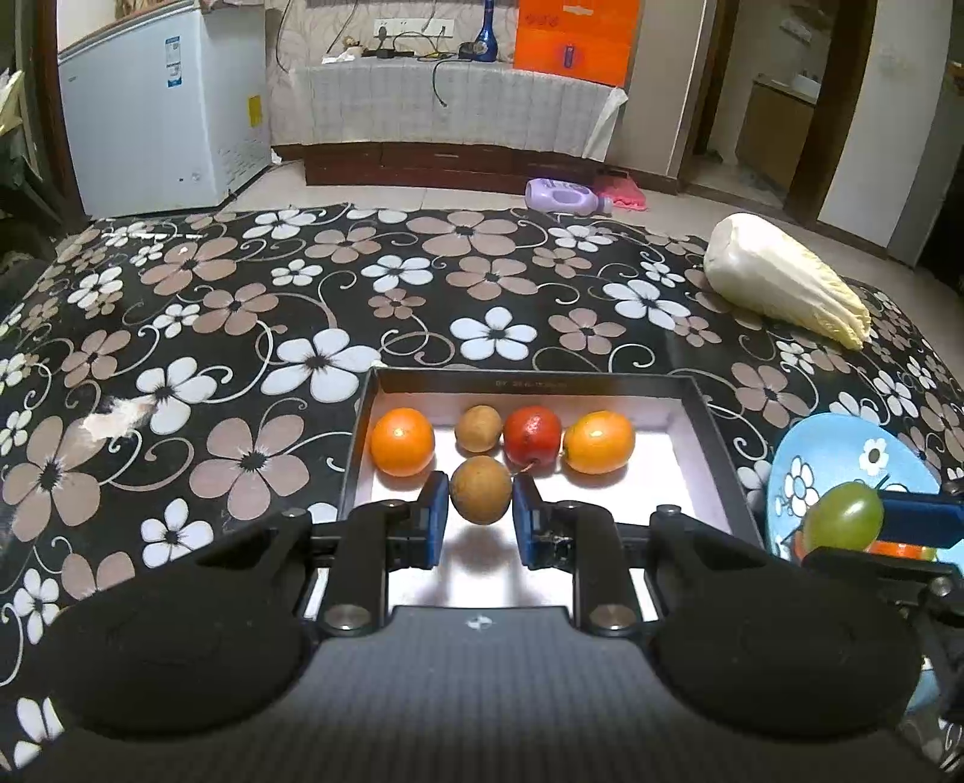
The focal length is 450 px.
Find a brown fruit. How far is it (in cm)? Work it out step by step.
Location: (478, 428)
Edges: (455, 430), (502, 430)
Size in the image = 502 - 455 = 47 px
True size: about 2.3 cm
Depth = focal length * true size / size in the image = 450 * 2.3 / 47 = 22.0 cm
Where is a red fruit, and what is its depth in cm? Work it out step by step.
Location: (532, 437)
Edges: (503, 437), (561, 437)
Size in the image = 561 - 503 = 58 px
True size: about 2.8 cm
Depth = focal length * true size / size in the image = 450 * 2.8 / 58 = 21.7 cm
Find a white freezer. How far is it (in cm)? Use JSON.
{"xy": [151, 115], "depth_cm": 110.3}
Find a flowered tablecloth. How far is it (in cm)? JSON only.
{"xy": [241, 338], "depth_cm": 28.5}
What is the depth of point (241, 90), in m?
1.337
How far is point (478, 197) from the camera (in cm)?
159.7
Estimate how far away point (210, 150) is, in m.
1.264
